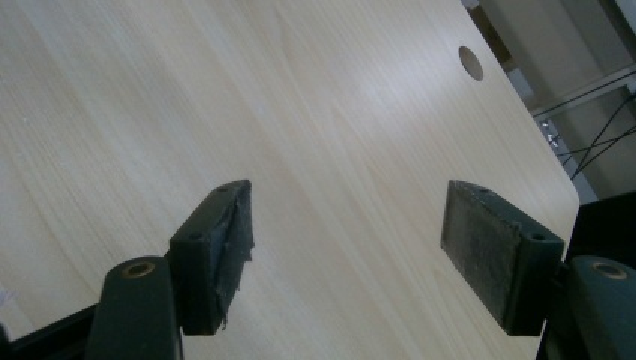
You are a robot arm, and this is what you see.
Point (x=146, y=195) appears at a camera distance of 15.8 cm.
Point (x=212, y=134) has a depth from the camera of 18.8 cm.
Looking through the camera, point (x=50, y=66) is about 15.2 cm away.
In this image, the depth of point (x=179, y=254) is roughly 6.7 cm.
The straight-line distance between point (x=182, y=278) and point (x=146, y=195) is 10.6 cm.
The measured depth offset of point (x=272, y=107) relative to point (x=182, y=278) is 15.0 cm.
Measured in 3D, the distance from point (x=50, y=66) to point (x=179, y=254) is 14.6 cm.
